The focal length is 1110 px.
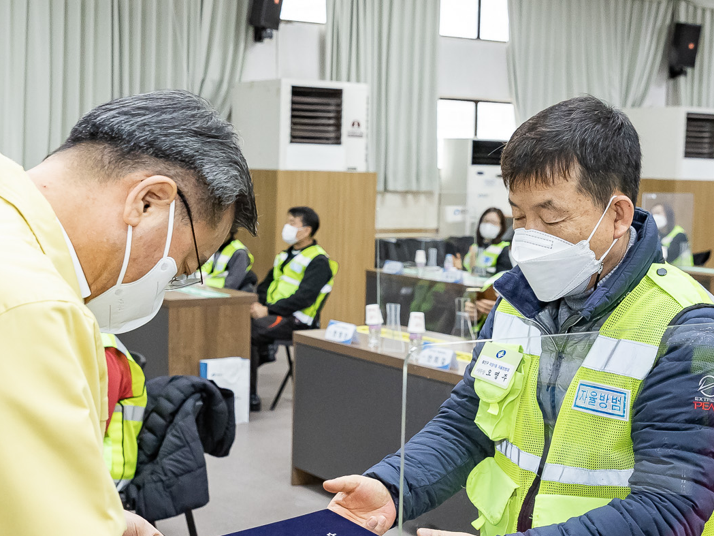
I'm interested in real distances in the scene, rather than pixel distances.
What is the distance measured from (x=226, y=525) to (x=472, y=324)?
129 cm

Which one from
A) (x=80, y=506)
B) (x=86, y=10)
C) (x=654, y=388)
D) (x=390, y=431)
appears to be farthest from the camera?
(x=86, y=10)

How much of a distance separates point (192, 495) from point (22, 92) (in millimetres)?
5969

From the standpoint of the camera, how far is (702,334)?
1.31m

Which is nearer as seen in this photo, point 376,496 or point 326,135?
point 376,496

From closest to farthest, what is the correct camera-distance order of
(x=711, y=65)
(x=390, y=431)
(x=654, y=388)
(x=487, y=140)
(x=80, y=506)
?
(x=80, y=506) < (x=654, y=388) < (x=390, y=431) < (x=487, y=140) < (x=711, y=65)

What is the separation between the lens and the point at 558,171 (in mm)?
1589

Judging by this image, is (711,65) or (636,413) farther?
(711,65)

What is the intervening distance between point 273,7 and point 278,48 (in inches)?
20.9

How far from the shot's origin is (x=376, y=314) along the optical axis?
491 cm

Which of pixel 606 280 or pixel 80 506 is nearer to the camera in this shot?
pixel 80 506

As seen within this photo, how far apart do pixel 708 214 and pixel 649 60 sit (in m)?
1.87

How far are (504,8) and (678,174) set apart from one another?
98.5 inches

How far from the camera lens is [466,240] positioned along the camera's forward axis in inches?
402

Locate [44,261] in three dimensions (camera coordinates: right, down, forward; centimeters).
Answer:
(-31, -1, 108)

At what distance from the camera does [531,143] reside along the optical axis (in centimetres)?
161

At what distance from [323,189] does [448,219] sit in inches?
80.1

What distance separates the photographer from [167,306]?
601 centimetres

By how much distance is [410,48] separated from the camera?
35.2 ft

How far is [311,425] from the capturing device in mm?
5153

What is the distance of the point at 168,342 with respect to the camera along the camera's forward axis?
612 centimetres

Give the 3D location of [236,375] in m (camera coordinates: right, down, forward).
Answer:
(-0.69, 0.61, 6.25)

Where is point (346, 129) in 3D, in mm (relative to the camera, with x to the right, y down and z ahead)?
(-93, -1195, 9549)
